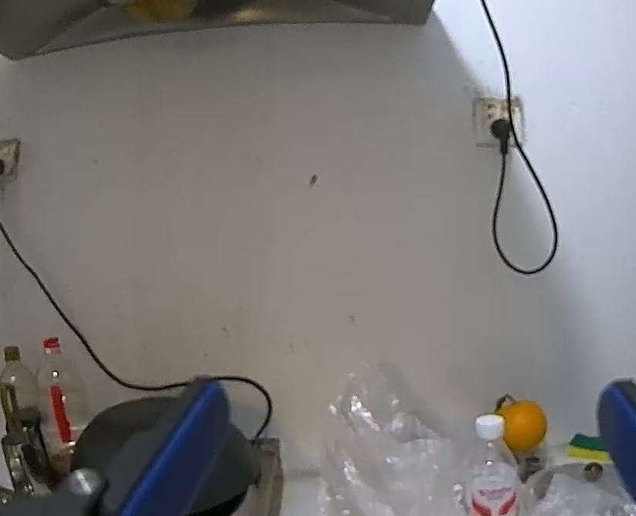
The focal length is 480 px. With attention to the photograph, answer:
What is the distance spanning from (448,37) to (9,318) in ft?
3.419

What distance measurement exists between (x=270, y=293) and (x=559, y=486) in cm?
54.9

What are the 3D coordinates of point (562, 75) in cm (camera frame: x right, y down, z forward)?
(45.6, -35.8, 77.4)

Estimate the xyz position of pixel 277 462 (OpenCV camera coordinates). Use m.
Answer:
(-0.086, 0.374, 0.819)

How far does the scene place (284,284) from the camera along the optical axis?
2.680ft

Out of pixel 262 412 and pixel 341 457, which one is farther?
pixel 262 412

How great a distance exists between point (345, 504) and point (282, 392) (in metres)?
0.286

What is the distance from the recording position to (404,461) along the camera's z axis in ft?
1.671

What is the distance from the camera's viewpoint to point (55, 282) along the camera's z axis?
2.758 feet

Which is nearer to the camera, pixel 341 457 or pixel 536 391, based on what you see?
pixel 341 457

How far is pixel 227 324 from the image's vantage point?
825 mm

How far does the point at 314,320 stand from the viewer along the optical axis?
81.7 cm

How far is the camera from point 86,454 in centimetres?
57.3

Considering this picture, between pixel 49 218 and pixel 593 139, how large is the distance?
107.3 cm

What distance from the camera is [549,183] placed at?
2.575 ft

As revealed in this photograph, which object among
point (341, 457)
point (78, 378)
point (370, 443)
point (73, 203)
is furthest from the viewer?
point (73, 203)

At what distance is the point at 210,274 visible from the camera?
2.701 ft
